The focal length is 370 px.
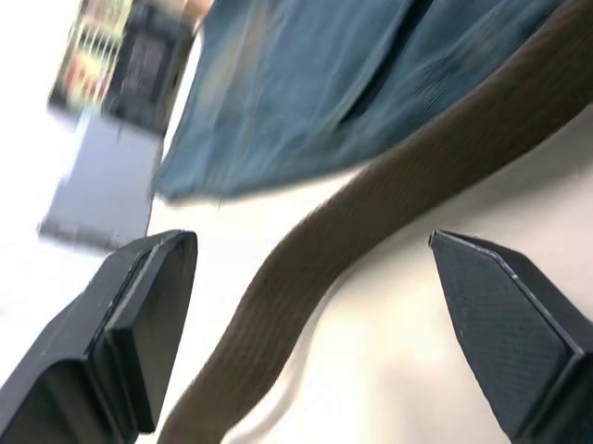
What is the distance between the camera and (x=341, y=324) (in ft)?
0.517

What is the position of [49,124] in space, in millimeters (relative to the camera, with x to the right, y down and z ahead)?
(-390, -153, 569)

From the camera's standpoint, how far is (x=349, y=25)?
0.690 ft

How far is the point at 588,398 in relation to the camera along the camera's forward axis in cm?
5.5

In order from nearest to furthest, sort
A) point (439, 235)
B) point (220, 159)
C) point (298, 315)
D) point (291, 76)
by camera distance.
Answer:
1. point (439, 235)
2. point (298, 315)
3. point (291, 76)
4. point (220, 159)

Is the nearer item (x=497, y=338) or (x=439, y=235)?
(x=497, y=338)

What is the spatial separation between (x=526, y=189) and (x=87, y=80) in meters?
0.660

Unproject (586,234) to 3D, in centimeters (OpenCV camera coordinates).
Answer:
(7.5, 0.3, 9.2)

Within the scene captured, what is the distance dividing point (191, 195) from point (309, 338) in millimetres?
296

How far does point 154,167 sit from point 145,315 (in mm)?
499

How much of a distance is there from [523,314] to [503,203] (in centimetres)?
5.6

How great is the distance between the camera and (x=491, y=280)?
74 millimetres

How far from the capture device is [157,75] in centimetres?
57.4

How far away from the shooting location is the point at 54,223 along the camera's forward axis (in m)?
0.570

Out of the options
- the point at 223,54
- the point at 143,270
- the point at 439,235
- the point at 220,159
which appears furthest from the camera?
the point at 223,54

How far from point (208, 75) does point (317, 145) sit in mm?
371

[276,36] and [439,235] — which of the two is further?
[276,36]

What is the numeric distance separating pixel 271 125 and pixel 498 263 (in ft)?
0.739

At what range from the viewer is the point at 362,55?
7.45 inches

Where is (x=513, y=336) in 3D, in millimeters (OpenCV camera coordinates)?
(41, 22, 67)

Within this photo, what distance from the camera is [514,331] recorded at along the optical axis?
0.067 meters

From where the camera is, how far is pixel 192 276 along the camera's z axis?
0.096m

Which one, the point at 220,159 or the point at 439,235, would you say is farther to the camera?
the point at 220,159
